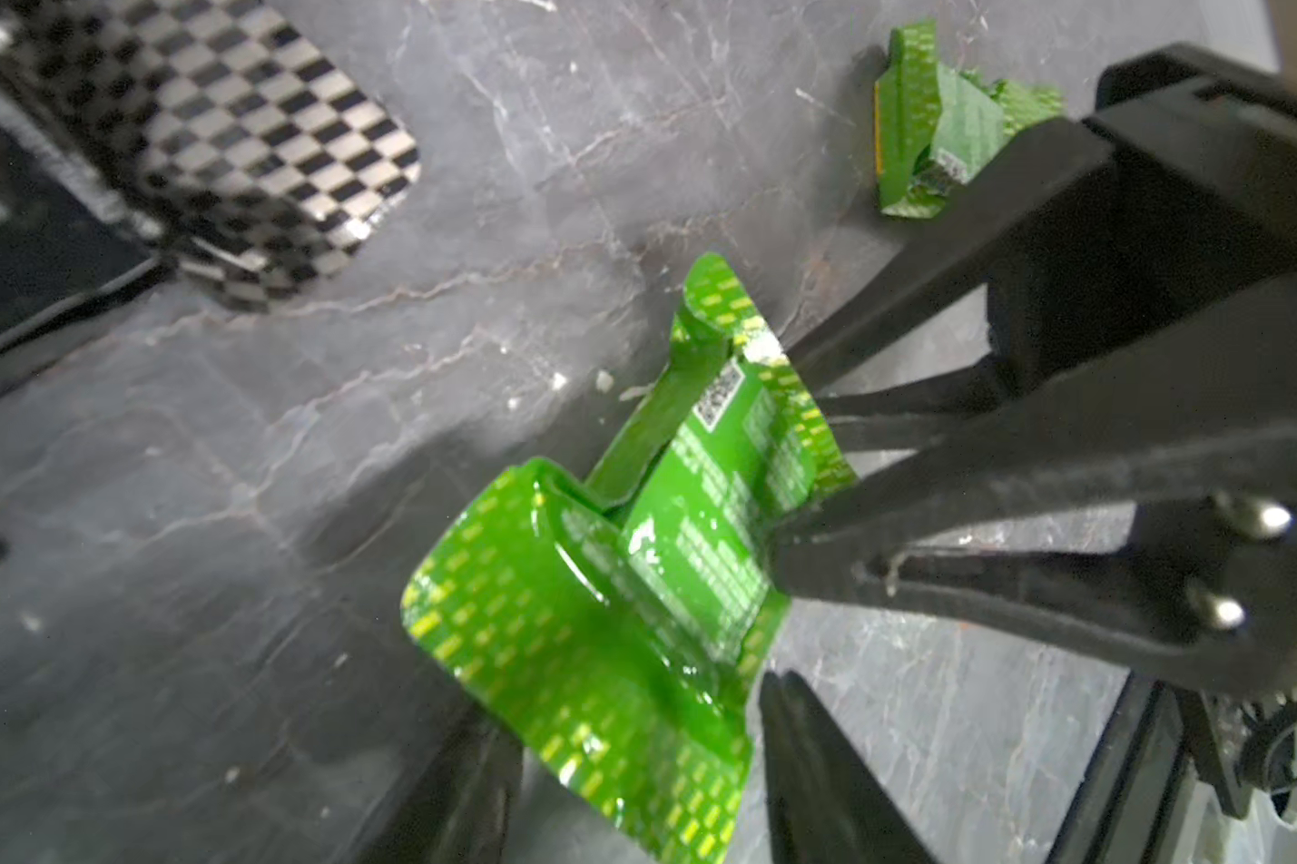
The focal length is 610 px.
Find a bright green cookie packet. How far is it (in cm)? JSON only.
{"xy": [624, 597], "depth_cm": 9.0}
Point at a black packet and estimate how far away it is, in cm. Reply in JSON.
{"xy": [57, 115], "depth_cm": 6.6}
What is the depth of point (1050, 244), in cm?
11.0
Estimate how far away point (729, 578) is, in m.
0.102
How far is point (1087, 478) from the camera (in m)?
0.080
